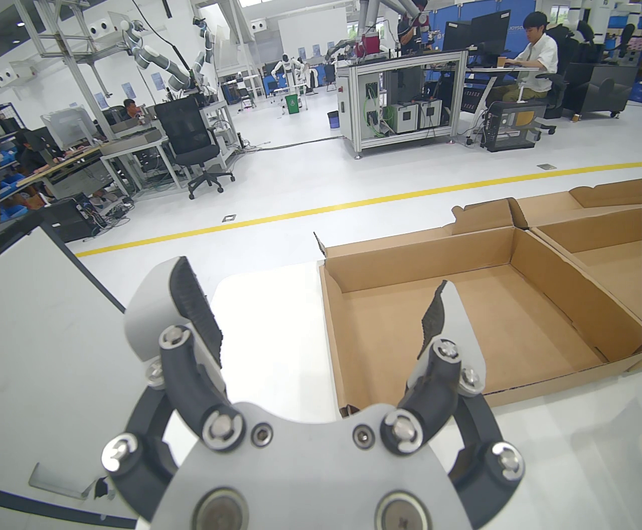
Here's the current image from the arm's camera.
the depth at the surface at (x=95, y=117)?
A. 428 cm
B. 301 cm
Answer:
B.
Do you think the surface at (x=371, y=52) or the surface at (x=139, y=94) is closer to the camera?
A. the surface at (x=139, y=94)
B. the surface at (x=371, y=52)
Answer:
B.
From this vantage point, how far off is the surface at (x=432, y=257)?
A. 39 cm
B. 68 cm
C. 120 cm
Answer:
A.
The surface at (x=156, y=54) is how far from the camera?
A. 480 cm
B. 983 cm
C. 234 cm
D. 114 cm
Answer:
C.
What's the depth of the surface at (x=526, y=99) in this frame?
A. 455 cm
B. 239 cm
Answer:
B.
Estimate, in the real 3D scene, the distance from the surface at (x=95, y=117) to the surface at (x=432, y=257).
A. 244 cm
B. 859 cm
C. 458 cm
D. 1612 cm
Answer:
C.
